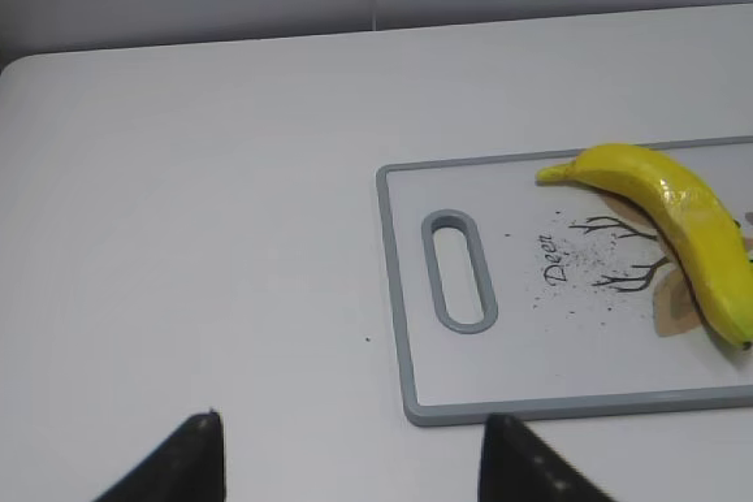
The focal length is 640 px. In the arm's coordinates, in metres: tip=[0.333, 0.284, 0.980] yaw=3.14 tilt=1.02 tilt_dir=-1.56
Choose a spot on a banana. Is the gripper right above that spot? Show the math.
Banana: pixel (684, 208)
Where the gripper would land: below the image
Error right in the image: about 0.218 m
Error up in the image: about 0.254 m
Image right, in the arm's axes = (cos(yaw), sin(yaw)) = (cos(3.14), sin(3.14)) = (-1.000, 0.002)
Image up, in the arm's axes = (-sin(yaw), cos(yaw)) = (-0.002, -1.000)
Move = error right * image right + error up * image up = 0.218 * (-1.000, 0.002) + 0.254 * (-0.002, -1.000) = (-0.219, -0.254) m
Goal = tip + move = (0.333, 0.284) + (-0.219, -0.254) = (0.114, 0.030) m
Distance to move = sqrt((-0.219)^2 + (-0.254)^2) = 0.335 m
Lined up (within 0.02 m)? 0.335 >= 0.02, so no
